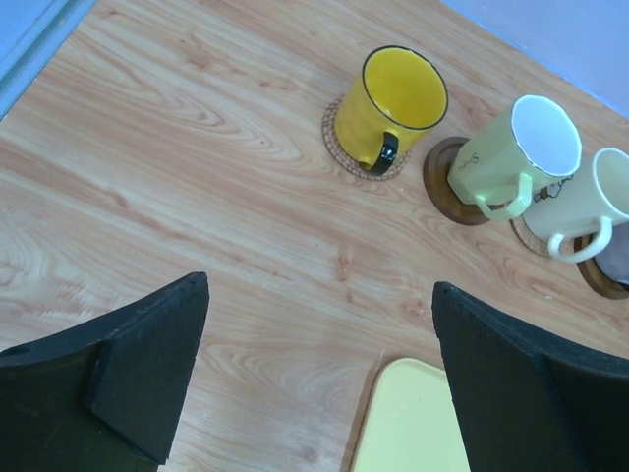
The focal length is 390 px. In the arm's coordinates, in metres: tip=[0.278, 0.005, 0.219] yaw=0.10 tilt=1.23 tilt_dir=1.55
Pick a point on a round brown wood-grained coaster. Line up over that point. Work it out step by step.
Round brown wood-grained coaster: at (439, 159)
Spot straight below the gripper: (245, 334)
Offset right in the image ≈ 0.203 m
Offset up in the image ≈ 0.207 m
Image right, in the arm's axes = (cos(yaw), sin(yaw)) = (cos(0.10), sin(0.10)) = (0.995, 0.100)
Image up, in the arm's axes = (-sin(yaw), cos(yaw)) = (-0.100, 0.995)
Move = offset right × image right + offset up × image up = 0.203 × (0.995, 0.100) + 0.207 × (-0.100, 0.995) = (0.181, 0.226) m
New position = tip + move = (0.278, 0.005) + (0.181, 0.226) = (0.459, 0.231) m
Length of the move = √(0.181² + 0.226²) = 0.290 m
Already lined up (within 0.02 m)? 0.290 ≥ 0.02, so no
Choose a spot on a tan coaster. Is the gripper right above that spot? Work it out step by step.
Tan coaster: at (335, 149)
Spot straight below the gripper: (245, 334)
Offset right in the image ≈ 0.077 m
Offset up in the image ≈ 0.195 m
Image right, in the arm's axes = (cos(yaw), sin(yaw)) = (cos(0.10), sin(0.10)) = (0.995, 0.100)
Image up, in the arm's axes = (-sin(yaw), cos(yaw)) = (-0.100, 0.995)
Move = offset right × image right + offset up × image up = 0.077 × (0.995, 0.100) + 0.195 × (-0.100, 0.995) = (0.057, 0.202) m
New position = tip + move = (0.278, 0.005) + (0.057, 0.202) = (0.335, 0.207) m
Length of the move = √(0.057² + 0.202²) = 0.210 m
Lined up (within 0.02 m)? 0.210 ≥ 0.02, so no
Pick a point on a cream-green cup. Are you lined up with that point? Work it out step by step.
Cream-green cup: at (527, 149)
Spot straight below the gripper: (245, 334)
Offset right in the image ≈ 0.230 m
Offset up in the image ≈ 0.170 m
Image right, in the arm's axes = (cos(yaw), sin(yaw)) = (cos(0.10), sin(0.10)) = (0.995, 0.100)
Image up, in the arm's axes = (-sin(yaw), cos(yaw)) = (-0.100, 0.995)
Move = offset right × image right + offset up × image up = 0.230 × (0.995, 0.100) + 0.170 × (-0.100, 0.995) = (0.212, 0.192) m
New position = tip + move = (0.278, 0.005) + (0.212, 0.192) = (0.490, 0.197) m
Length of the move = √(0.212² + 0.192²) = 0.286 m
Lined up (within 0.02 m)? 0.286 ≥ 0.02, so no
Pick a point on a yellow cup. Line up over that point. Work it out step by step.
Yellow cup: at (396, 100)
Spot straight below the gripper: (245, 334)
Offset right in the image ≈ 0.132 m
Offset up in the image ≈ 0.247 m
Image right, in the arm's axes = (cos(yaw), sin(yaw)) = (cos(0.10), sin(0.10)) = (0.995, 0.100)
Image up, in the arm's axes = (-sin(yaw), cos(yaw)) = (-0.100, 0.995)
Move = offset right × image right + offset up × image up = 0.132 × (0.995, 0.100) + 0.247 × (-0.100, 0.995) = (0.107, 0.259) m
New position = tip + move = (0.278, 0.005) + (0.107, 0.259) = (0.385, 0.264) m
Length of the move = √(0.107² + 0.259²) = 0.280 m
Already lined up (within 0.02 m)? 0.280 ≥ 0.02, so no
